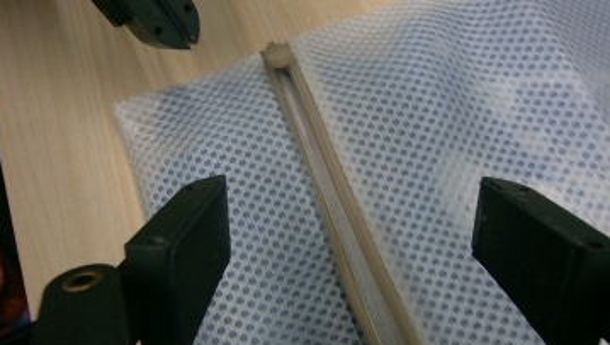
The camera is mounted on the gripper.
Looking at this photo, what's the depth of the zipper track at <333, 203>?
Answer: 153 millimeters or so.
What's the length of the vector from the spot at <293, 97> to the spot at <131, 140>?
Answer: It comes to 75 millimeters.
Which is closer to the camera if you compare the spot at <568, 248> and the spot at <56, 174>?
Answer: Closer: the spot at <568, 248>
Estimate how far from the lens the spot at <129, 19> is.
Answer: Around 129 millimeters.
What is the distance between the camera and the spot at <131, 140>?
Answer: That's 168 millimeters.
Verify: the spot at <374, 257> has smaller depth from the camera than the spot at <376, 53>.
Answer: yes
